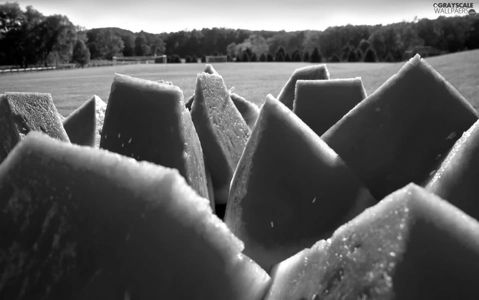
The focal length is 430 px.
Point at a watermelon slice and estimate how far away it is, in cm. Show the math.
Pixel: (289, 188)
Edges: (282, 260), (293, 114)
Apparent size = √((293 - 282)² + (260 - 114)²) = 146 px
True size ≈ 8.5 cm
Distance from the camera = focal length · true size / apparent size = 430 · 8.5 / 146 = 25.0 cm
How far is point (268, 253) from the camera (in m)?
0.25
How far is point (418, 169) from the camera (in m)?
0.25
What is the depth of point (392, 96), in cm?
25.5
